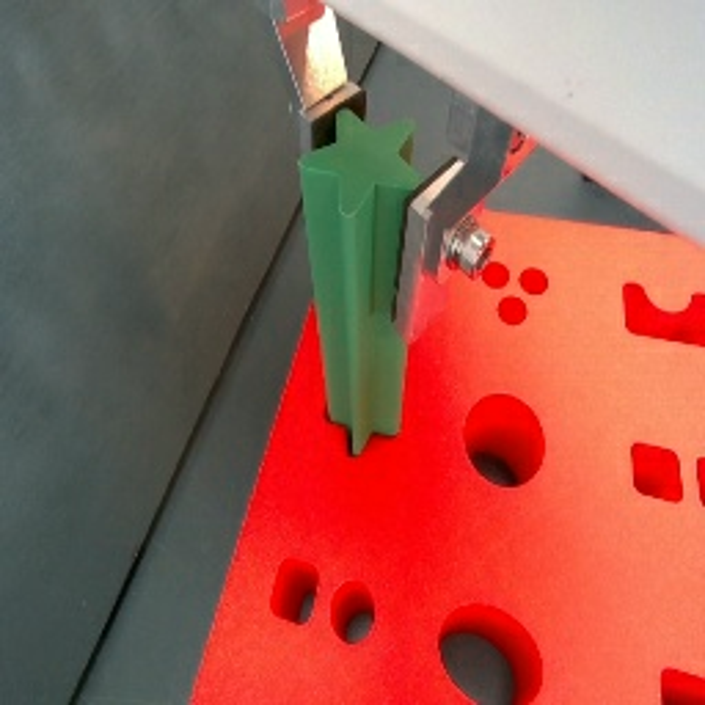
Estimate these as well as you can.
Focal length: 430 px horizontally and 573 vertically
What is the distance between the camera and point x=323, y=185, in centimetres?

12

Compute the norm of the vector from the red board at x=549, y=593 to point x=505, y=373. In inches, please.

3

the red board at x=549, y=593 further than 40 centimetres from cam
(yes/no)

No

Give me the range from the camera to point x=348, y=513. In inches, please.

7

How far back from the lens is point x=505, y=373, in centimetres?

21

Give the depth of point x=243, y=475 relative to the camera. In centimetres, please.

26

